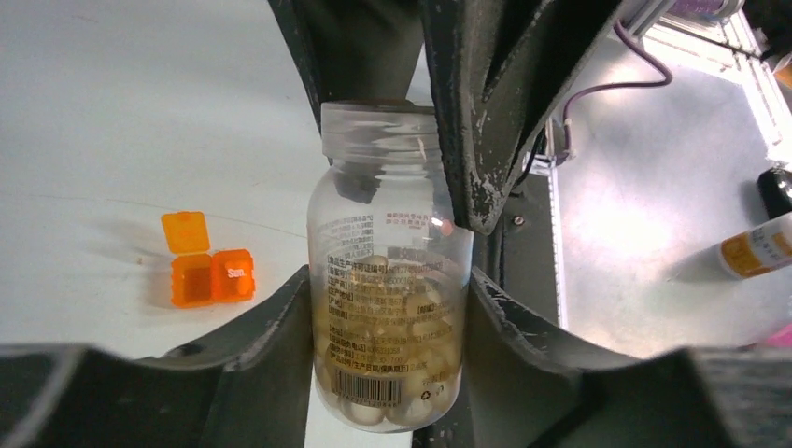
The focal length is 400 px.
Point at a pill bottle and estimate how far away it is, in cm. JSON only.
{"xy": [388, 246], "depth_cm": 10.2}
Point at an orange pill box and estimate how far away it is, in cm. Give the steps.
Position in the image: (210, 277)
Edge pixels: (204, 216), (215, 302)
Size in pixels = √((215 - 204)² + (302 - 216)²) = 87 px
True size ≈ 6.5 cm
Depth = focal length · true size / size in pixels = 400 · 6.5 / 87 = 29.9 cm
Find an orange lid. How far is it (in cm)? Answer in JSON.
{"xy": [185, 223], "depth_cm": 28.6}
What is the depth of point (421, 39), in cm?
14.2
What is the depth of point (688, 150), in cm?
55.8
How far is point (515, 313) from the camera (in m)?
0.097
